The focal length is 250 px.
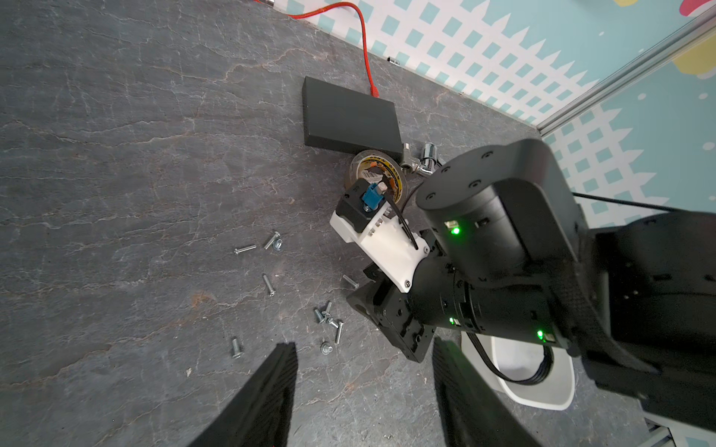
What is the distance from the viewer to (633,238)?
0.437ft

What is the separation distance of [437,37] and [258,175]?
1.586 ft

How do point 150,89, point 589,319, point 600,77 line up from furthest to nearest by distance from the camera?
1. point 600,77
2. point 150,89
3. point 589,319

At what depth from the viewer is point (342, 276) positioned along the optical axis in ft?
1.037

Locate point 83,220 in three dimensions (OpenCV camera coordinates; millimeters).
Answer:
(-253, 3, 227)

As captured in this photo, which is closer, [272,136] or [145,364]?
[145,364]

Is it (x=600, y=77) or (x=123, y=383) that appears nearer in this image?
(x=123, y=383)

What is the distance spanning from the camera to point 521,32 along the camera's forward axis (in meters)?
0.539

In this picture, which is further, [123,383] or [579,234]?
[123,383]

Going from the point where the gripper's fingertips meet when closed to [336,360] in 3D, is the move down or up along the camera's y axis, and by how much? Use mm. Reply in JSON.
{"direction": "down", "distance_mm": 100}

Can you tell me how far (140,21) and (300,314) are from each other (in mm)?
395

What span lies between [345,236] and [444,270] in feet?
0.289

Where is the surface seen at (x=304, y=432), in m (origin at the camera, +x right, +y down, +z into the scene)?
(-0.055, 0.198, 0.244)

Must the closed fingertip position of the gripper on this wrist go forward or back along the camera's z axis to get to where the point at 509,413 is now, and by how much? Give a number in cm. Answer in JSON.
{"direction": "back", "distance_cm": 3.4}

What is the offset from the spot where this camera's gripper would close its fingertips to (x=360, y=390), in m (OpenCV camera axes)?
(-0.001, 0.132, 0.184)

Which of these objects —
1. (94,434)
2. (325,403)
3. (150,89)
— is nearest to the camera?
(94,434)

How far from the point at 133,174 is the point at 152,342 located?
157 mm

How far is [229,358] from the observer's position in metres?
0.239

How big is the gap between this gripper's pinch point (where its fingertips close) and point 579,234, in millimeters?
121

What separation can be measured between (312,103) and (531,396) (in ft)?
1.561

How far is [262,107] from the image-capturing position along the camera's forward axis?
0.350 metres

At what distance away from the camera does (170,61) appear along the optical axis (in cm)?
31.4

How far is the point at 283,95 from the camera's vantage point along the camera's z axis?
372mm

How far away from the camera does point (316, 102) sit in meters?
0.365

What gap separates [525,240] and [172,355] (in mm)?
287

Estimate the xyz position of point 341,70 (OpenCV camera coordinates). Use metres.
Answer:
(-0.036, -0.246, 0.449)

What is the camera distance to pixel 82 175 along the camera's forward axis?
0.237 m
